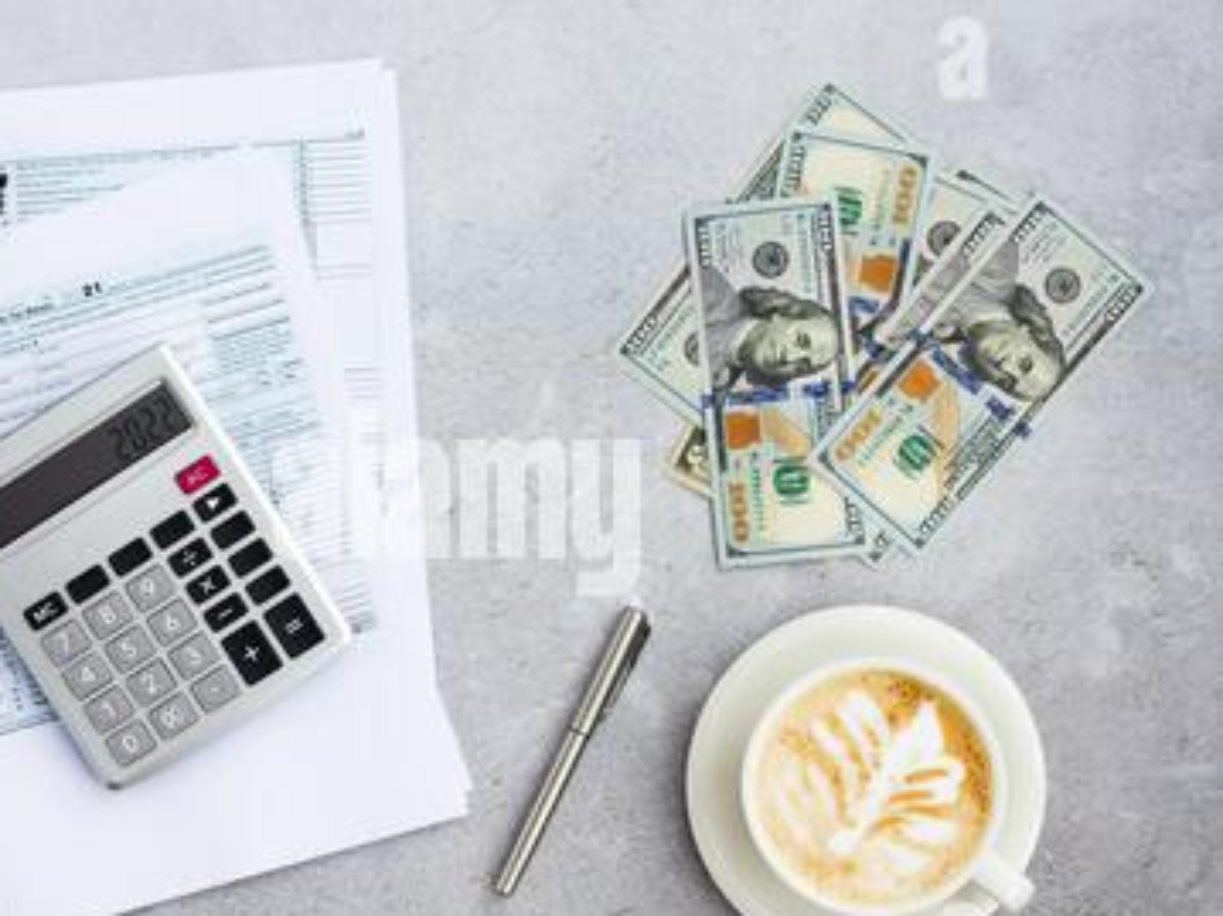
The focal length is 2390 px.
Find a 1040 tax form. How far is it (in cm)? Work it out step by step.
Position in the image: (284, 434)
Endpoints: (66, 216), (216, 883)
Size in pixels = √((216 - 66)² + (883 - 216)²) = 684 px
Actual size ≈ 29.8 cm
Distance = focal length × actual size / size in pixels = 2390 × 29.8 / 684 = 104.1 cm
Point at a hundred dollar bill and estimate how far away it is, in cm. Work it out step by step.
Position in the image: (771, 376)
Endpoints: (761, 202), (781, 560)
Size in pixels = √((781 - 761)² + (560 - 202)²) = 359 px
Actual size ≈ 15.6 cm
Distance = focal length × actual size / size in pixels = 2390 × 15.6 / 359 = 103.9 cm
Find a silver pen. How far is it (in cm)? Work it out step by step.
Position in the image: (577, 740)
Endpoints: (499, 893), (642, 611)
Size in pixels = √((642 - 499)² + (893 - 611)²) = 316 px
Actual size ≈ 13.7 cm
Distance = focal length × actual size / size in pixels = 2390 × 13.7 / 316 = 103.6 cm
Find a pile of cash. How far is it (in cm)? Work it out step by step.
Position in the image: (863, 338)
Endpoints: (672, 475), (1047, 202)
Size in pixels = √((1047 - 672)² + (475 - 202)²) = 464 px
Actual size ≈ 20.1 cm
Distance = focal length × actual size / size in pixels = 2390 × 20.1 / 464 = 103.5 cm
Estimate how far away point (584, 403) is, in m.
1.039
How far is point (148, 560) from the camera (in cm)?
101.1
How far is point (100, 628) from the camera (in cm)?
101.3
